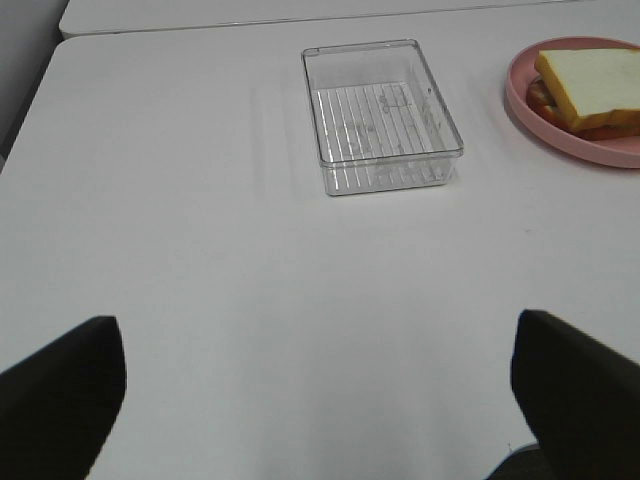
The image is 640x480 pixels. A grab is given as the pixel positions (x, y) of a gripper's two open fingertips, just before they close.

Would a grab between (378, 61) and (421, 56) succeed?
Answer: No

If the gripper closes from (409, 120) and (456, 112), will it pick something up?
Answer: Yes

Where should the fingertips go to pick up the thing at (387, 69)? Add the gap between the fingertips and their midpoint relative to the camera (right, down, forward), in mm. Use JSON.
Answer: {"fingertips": [[408, 112], [452, 109]], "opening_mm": 47, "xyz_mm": [120, -113, 526]}

